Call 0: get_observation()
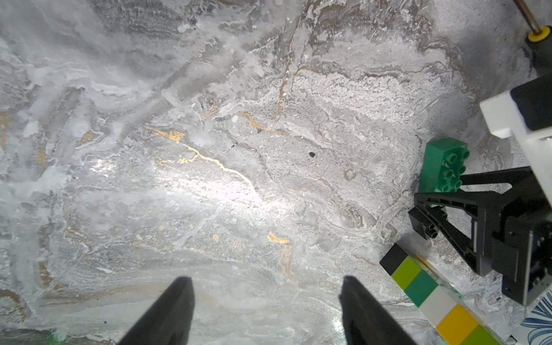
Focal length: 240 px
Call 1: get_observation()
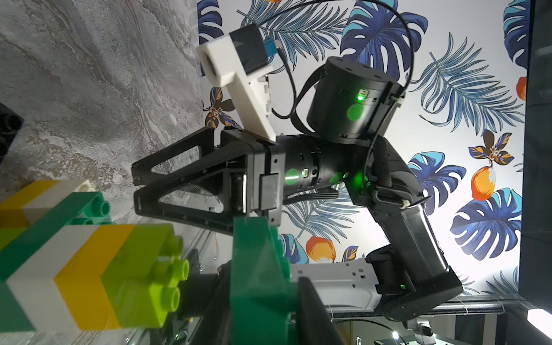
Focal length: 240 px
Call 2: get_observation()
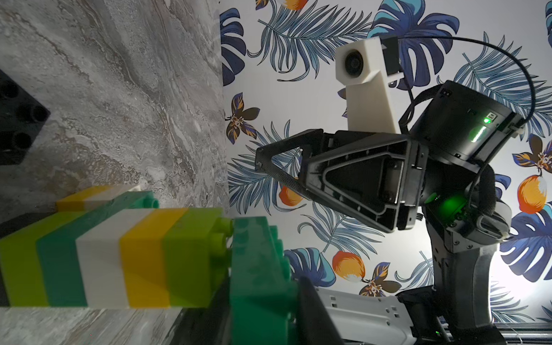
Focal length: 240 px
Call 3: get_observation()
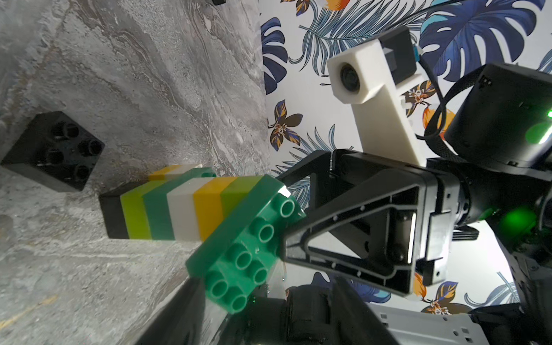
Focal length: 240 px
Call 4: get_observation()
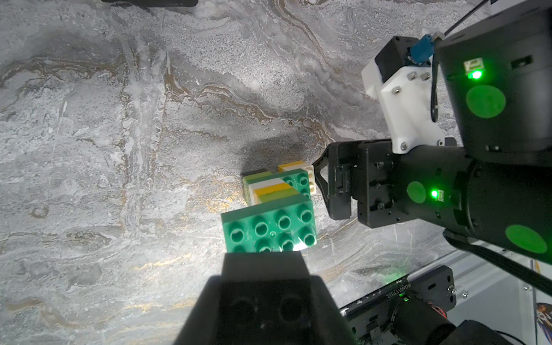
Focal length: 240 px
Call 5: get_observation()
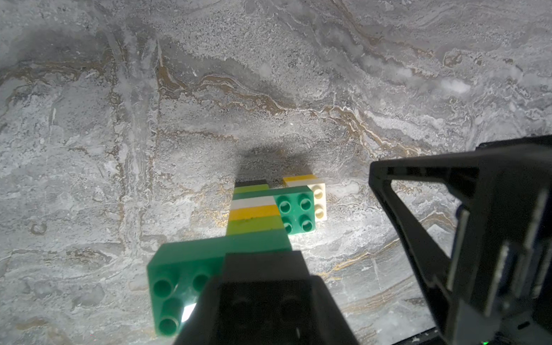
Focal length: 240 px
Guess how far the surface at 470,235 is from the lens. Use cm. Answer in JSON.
{"answer_cm": 8.1}

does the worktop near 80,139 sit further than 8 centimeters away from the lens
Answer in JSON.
{"answer": true}

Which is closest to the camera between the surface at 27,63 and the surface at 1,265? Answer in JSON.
{"answer": "surface at 27,63"}

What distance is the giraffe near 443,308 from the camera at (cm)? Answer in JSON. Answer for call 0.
{"answer_cm": 24.3}

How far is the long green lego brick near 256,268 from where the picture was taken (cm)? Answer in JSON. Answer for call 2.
{"answer_cm": 8.1}

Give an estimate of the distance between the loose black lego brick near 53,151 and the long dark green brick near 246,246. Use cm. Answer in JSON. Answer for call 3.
{"answer_cm": 11.2}

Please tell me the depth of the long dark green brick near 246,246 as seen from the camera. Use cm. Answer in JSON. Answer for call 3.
{"answer_cm": 11.9}

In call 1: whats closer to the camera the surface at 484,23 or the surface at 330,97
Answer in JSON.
{"answer": "surface at 330,97"}

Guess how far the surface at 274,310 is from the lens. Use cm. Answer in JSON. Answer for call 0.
{"answer_cm": 28.2}

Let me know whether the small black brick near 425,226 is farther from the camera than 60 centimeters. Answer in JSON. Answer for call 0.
{"answer": false}

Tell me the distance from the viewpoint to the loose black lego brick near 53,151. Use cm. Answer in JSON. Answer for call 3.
{"answer_cm": 12.0}

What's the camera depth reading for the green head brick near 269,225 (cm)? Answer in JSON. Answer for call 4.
{"answer_cm": 16.2}

